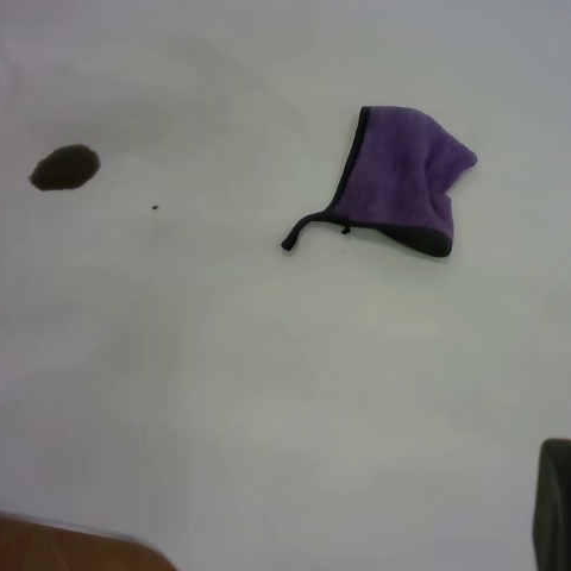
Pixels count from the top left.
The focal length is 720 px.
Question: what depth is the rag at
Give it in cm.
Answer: around 57.0 cm

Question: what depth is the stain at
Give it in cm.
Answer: around 58.1 cm

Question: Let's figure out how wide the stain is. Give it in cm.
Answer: around 5.2 cm

